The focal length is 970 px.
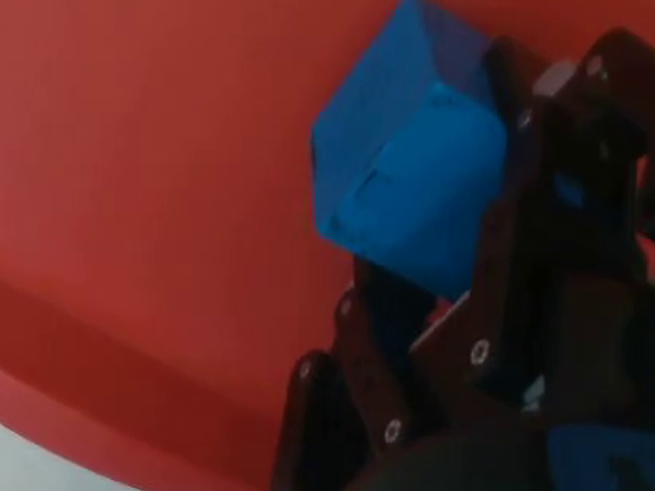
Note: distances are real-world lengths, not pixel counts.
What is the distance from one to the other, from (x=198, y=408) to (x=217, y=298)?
0.04 metres

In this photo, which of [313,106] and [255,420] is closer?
[313,106]

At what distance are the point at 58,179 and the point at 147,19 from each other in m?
0.06

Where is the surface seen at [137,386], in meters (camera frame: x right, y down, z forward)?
(-0.065, 0.049, 0.332)

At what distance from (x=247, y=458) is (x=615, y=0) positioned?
194 mm

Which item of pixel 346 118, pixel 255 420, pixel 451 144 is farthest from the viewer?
pixel 255 420

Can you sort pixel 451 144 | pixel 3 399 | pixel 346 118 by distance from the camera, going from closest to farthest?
pixel 451 144 < pixel 346 118 < pixel 3 399

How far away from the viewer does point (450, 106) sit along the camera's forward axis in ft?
0.69

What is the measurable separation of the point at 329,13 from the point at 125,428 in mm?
152

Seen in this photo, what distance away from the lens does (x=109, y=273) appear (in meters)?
0.32

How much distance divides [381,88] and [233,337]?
4.96 inches

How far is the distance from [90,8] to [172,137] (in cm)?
4.4

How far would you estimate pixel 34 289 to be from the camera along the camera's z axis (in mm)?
320

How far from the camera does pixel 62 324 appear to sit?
0.32 m

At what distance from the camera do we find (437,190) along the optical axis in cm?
22.1

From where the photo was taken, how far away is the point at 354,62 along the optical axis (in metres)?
0.28

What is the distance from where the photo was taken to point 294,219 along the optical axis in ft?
1.01

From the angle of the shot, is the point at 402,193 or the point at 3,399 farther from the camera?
the point at 3,399

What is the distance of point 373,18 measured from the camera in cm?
27.2

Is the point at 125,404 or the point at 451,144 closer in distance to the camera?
the point at 451,144

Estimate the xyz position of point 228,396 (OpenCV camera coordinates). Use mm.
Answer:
(-36, 55, 349)

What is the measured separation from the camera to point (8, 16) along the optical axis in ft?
0.88

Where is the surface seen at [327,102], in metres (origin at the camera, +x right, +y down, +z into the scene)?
(0.000, -0.041, 0.283)
